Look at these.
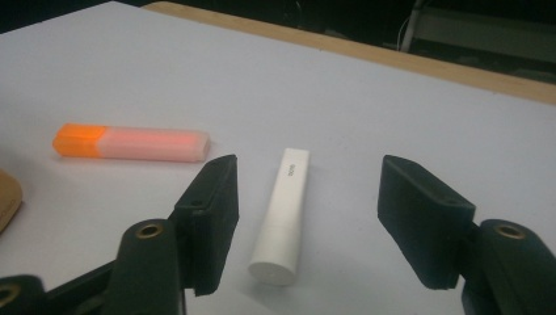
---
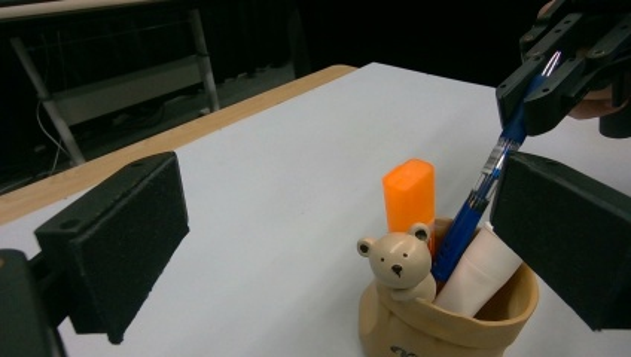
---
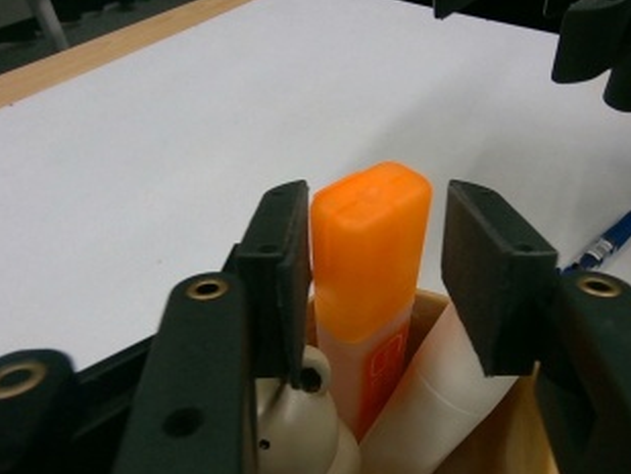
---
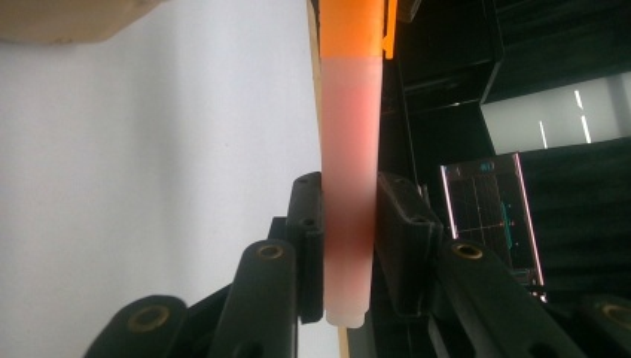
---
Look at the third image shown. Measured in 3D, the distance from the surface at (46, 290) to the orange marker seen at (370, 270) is 207 millimeters.
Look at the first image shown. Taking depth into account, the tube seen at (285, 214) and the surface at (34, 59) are 377 millimeters apart.
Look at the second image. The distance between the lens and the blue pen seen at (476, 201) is 175 millimeters.
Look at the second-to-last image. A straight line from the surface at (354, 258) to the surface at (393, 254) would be 8 millimeters long.
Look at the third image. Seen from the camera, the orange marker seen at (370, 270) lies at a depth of 83 millimeters.
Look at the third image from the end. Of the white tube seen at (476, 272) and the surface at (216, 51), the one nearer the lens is the white tube seen at (476, 272).
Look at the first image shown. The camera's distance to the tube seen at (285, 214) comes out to 159 millimeters.
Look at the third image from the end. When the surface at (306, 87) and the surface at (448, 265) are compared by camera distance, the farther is the surface at (306, 87).
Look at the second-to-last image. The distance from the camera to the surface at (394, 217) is 79 millimeters.
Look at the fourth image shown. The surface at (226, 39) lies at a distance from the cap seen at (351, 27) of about 218 millimeters.
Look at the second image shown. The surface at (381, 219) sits 307 millimeters from the camera.
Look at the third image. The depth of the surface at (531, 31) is 467 millimeters.
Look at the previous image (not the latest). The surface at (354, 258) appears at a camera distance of 81 millimeters.
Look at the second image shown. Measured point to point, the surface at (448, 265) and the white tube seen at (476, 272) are 15 millimeters apart.
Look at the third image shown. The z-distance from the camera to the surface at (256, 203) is 274 millimeters.
